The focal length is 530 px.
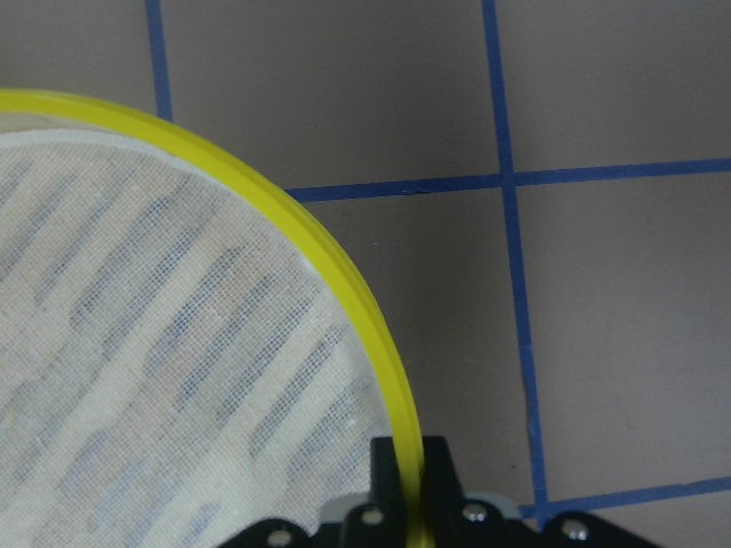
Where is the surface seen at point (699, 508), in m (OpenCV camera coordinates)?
(0.245, 0.173, 0.389)

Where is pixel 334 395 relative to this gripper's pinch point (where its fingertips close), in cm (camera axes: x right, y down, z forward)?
(-2.2, -2.0, 0.3)

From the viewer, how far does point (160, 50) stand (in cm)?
36.3

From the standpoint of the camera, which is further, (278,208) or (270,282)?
(270,282)

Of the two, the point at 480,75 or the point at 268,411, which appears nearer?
the point at 268,411

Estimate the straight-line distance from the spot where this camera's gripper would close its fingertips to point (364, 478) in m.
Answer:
0.014

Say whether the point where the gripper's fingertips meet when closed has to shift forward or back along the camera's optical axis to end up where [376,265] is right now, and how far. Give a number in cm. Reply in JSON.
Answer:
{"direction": "forward", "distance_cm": 21.4}

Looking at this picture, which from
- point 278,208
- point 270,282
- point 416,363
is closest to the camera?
point 278,208

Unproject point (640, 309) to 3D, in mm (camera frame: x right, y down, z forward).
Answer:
(198, 26, 386)

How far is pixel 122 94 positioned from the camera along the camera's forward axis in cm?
36.0

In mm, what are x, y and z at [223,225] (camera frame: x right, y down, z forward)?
(-44, -15, 162)

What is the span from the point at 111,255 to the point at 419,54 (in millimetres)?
286

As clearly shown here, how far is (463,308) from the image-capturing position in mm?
377

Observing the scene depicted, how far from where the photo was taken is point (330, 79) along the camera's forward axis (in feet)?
1.223

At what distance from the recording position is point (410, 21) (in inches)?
14.91

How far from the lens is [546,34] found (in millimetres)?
387

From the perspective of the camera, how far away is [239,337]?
166mm

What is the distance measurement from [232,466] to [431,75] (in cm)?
30.6

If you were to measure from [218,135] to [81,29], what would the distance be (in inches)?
4.56

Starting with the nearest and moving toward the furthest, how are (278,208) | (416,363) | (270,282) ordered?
(278,208) < (270,282) < (416,363)

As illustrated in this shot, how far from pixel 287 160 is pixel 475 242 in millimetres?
145

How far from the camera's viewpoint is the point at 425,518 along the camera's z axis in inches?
5.47

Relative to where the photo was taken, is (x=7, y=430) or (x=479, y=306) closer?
(x=7, y=430)

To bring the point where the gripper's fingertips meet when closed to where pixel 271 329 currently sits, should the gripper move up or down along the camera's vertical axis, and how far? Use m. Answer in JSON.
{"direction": "up", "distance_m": 0.040}

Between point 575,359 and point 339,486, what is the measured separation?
0.882ft

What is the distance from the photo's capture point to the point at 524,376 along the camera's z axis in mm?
379

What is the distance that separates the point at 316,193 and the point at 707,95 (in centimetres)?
30.2
